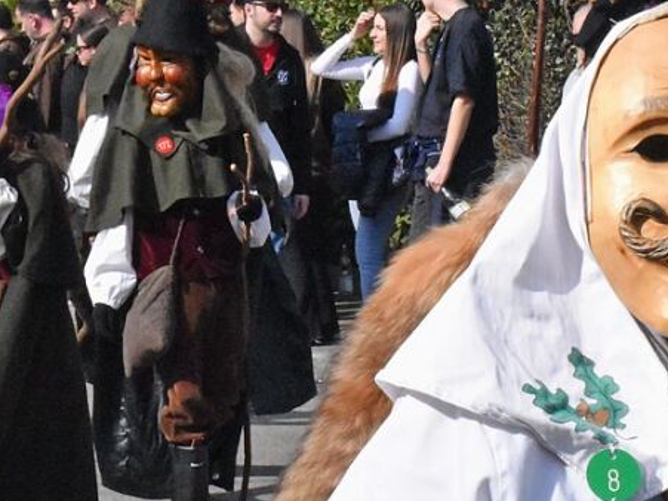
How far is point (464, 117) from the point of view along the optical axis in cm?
1001

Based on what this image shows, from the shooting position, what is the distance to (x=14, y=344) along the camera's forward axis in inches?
254

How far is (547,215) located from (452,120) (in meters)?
7.62

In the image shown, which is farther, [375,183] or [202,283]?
[375,183]

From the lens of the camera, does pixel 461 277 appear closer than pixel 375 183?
Yes

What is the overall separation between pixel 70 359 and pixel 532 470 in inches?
170

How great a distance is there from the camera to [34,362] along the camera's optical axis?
21.4 feet

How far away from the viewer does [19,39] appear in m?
7.90

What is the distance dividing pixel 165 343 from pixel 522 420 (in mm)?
4969

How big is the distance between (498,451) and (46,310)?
4.27 meters

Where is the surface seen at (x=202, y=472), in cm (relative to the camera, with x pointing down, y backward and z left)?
(76, -762, 45)

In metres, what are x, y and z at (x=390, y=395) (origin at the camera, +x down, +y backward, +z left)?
(0.16, -2.46, -0.06)

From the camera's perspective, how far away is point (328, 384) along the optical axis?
2.72 meters

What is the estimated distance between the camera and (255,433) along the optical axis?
32.8ft

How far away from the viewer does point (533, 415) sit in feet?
7.80

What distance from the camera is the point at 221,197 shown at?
24.1ft

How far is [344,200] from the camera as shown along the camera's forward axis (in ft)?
40.5

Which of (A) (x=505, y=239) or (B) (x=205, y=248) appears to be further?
(B) (x=205, y=248)

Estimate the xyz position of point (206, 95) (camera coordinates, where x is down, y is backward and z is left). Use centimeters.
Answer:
(-51, -739, 42)

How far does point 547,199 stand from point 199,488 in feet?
17.4

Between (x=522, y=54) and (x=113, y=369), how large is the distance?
6.49m

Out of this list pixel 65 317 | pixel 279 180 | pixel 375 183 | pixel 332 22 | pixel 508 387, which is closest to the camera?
pixel 508 387

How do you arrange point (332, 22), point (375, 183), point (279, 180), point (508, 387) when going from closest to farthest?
point (508, 387) < point (279, 180) < point (375, 183) < point (332, 22)
